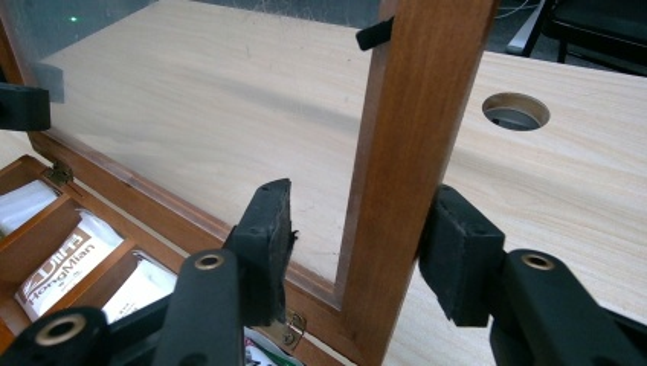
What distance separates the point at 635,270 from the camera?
17.7 cm

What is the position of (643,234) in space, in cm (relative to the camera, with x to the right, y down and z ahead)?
(18.4, 3.0, 18.9)

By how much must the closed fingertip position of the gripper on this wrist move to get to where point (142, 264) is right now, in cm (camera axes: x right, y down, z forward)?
(-9.8, 3.4, 5.0)

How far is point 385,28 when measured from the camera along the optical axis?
6.4 centimetres

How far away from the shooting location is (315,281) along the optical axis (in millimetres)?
105

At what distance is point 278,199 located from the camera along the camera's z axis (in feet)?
0.282

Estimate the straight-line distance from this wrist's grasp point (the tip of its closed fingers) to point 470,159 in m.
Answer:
0.163

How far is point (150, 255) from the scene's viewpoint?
159mm

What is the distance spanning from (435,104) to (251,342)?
0.382 feet

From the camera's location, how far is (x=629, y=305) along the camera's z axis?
16.6cm

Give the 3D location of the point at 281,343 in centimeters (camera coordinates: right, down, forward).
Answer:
(-1.6, 6.1, 12.6)

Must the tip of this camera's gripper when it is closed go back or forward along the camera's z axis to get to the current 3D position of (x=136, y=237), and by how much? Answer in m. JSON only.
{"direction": "forward", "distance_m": 0.053}

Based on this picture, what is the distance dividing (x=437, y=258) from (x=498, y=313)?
0.057 ft

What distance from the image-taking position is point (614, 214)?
7.84 inches

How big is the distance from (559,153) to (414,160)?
22.2 cm

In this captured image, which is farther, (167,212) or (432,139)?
(167,212)

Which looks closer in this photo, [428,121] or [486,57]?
[428,121]

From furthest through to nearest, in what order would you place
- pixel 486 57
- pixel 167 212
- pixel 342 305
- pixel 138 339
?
1. pixel 486 57
2. pixel 167 212
3. pixel 342 305
4. pixel 138 339

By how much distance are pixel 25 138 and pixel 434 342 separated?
1.314 ft

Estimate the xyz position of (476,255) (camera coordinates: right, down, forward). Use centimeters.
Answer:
(3.3, 1.6, 7.0)

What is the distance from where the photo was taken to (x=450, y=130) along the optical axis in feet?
0.214

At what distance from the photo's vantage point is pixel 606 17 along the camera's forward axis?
0.722 m

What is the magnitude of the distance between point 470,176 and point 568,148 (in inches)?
3.00

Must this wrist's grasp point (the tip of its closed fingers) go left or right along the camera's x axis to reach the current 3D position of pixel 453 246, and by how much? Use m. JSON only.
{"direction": "right", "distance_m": 0.020}

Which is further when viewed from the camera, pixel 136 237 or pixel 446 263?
pixel 136 237

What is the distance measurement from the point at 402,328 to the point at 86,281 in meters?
0.155

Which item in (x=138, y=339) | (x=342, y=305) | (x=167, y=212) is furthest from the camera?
(x=167, y=212)
